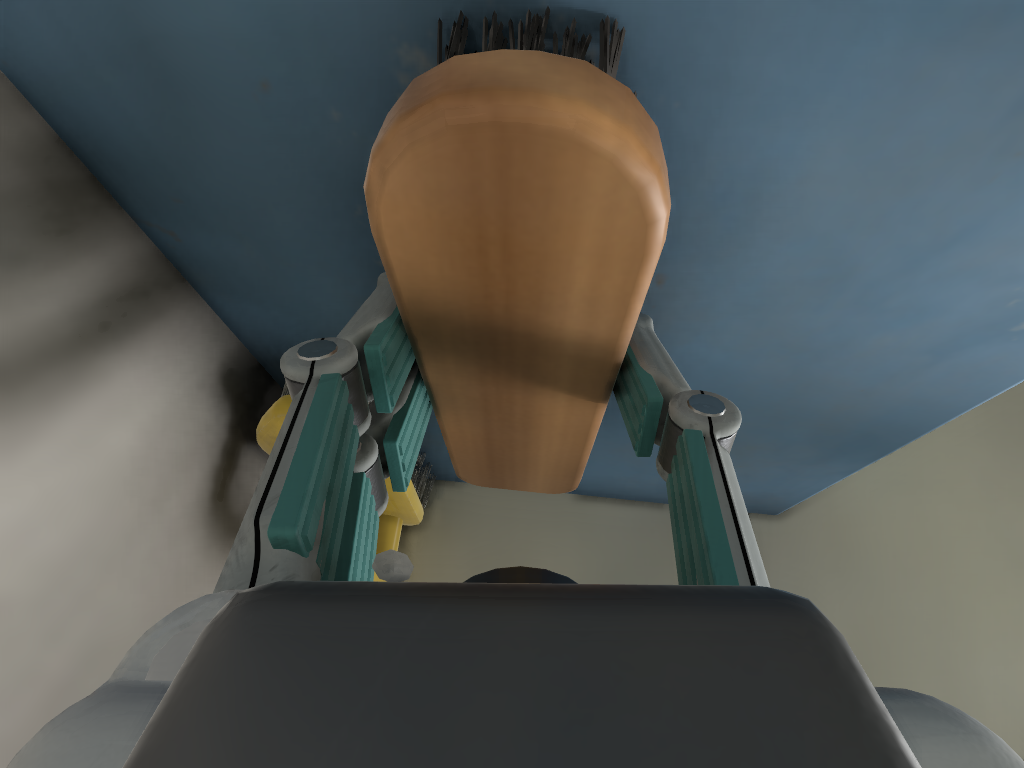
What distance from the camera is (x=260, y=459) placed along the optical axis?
0.219 metres

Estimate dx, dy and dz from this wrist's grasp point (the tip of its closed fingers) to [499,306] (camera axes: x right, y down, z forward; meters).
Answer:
(-0.004, -0.010, -0.036)

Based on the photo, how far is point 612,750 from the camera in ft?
0.055

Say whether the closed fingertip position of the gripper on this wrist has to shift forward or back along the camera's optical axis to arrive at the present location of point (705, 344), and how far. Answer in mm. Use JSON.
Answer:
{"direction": "forward", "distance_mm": 30}

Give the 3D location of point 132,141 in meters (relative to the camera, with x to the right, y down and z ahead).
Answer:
(-0.099, -0.063, 0.118)

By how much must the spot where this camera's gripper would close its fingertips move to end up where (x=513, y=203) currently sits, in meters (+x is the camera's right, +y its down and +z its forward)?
(-0.002, -0.023, -0.059)

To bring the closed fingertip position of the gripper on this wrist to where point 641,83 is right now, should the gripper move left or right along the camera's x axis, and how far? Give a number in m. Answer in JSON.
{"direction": "right", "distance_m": 0.025}

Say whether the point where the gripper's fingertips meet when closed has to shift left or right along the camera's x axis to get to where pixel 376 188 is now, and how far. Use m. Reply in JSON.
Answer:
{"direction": "left", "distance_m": 0.024}

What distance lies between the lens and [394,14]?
88 millimetres

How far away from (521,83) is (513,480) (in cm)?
15.3

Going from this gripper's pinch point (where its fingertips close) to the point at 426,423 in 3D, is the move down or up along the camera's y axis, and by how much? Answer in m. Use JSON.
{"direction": "down", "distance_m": 0.018}

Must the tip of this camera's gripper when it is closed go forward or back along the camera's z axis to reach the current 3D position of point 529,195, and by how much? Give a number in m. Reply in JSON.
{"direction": "back", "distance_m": 0.060}

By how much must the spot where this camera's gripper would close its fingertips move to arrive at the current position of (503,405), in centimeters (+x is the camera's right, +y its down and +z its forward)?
(-0.4, 1.2, 0.2)

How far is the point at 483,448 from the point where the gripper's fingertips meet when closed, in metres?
0.046

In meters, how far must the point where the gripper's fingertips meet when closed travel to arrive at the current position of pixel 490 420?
0.023

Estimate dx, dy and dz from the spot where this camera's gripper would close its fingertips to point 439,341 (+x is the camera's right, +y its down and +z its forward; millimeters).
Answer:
(-19, -4, -23)

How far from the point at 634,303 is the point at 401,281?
0.048 m

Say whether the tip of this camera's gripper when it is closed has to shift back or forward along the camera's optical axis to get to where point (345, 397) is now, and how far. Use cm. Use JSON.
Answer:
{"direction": "back", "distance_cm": 4.7}

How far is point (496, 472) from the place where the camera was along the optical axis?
0.186 m
